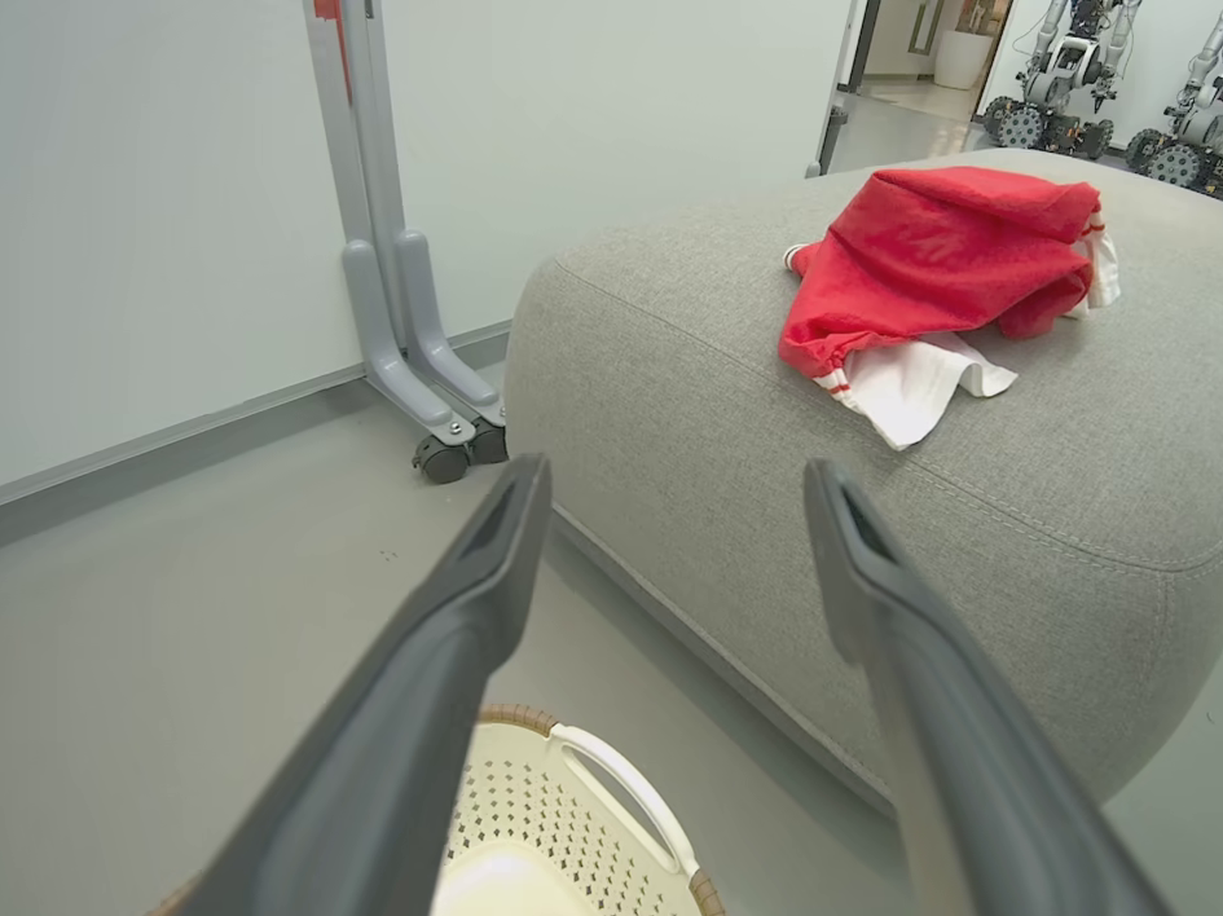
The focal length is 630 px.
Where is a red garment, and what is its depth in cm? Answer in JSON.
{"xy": [953, 250], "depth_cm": 36.7}
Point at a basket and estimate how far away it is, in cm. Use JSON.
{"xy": [557, 864], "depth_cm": 44.4}
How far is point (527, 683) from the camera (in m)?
0.57
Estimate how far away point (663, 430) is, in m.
0.44
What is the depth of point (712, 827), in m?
0.49
